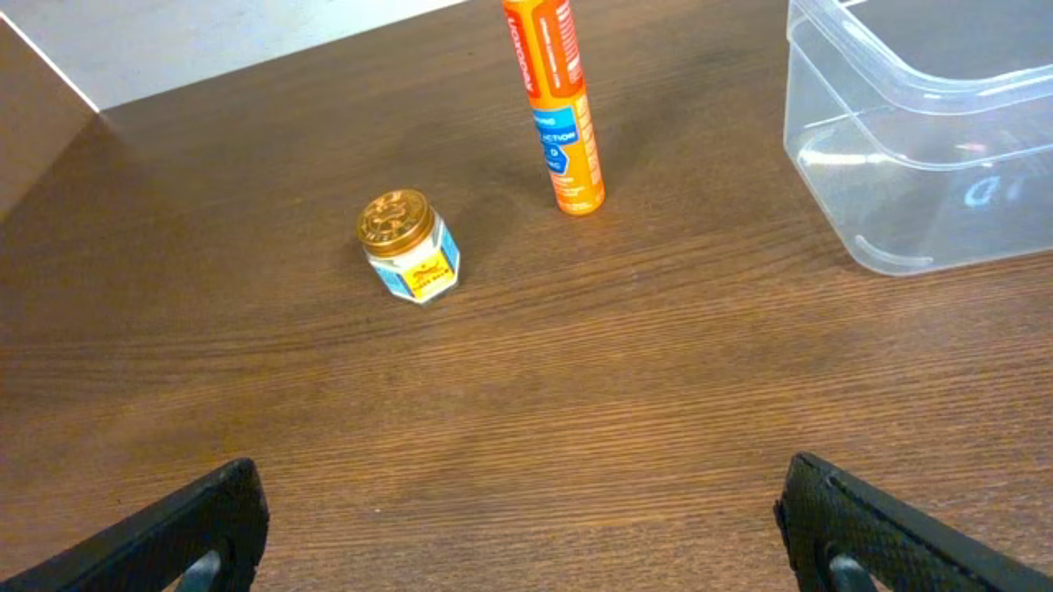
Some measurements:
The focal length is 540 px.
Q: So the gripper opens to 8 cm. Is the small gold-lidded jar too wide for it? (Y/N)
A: N
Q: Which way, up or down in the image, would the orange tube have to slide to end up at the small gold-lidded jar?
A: Down
